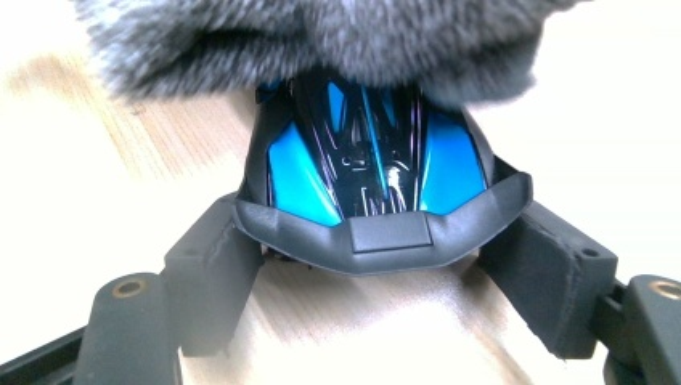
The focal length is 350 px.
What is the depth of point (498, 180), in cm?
7.5
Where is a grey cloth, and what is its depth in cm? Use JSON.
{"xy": [179, 47], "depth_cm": 7.2}
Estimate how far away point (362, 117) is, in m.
0.079
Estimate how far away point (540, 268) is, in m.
0.070
